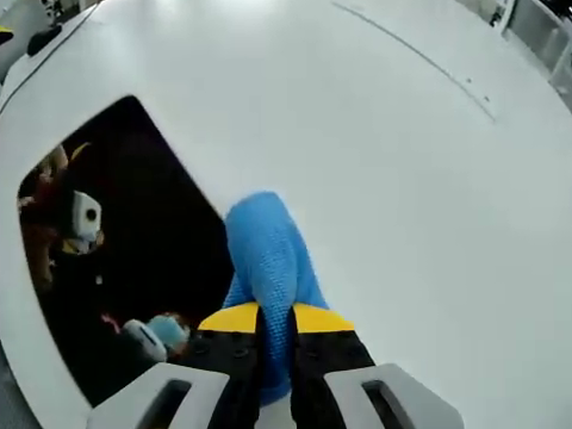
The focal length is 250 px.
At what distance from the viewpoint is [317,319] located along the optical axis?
0.093 m

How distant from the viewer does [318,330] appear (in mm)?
86

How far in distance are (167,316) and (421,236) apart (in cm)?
16.8

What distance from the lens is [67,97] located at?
0.181m

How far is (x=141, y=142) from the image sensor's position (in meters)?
0.161

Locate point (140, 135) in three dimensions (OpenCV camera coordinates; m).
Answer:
(-0.111, -0.059, 0.162)

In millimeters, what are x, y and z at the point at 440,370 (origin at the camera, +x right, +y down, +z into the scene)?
(108, 109, 125)

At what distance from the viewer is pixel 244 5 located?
0.256 metres

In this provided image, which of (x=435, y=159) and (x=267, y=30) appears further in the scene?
(x=267, y=30)

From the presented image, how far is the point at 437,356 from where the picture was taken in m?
0.128

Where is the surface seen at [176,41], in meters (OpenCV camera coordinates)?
(-0.120, -0.196, 0.216)

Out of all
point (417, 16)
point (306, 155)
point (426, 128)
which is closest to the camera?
point (306, 155)

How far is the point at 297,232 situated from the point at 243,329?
63 millimetres

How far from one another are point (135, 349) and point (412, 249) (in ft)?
0.604

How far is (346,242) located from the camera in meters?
0.151

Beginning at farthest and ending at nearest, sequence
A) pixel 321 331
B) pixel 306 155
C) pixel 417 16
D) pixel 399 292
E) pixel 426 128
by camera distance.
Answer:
pixel 417 16 > pixel 426 128 > pixel 306 155 > pixel 399 292 > pixel 321 331

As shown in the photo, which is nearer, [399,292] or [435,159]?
[399,292]

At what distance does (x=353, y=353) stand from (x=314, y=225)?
0.091 meters

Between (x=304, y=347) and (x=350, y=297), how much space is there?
72 mm

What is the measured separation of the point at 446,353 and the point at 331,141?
0.177 meters

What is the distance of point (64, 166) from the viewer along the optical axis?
148mm

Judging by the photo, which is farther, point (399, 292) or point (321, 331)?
point (399, 292)

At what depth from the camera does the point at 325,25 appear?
9.58 inches
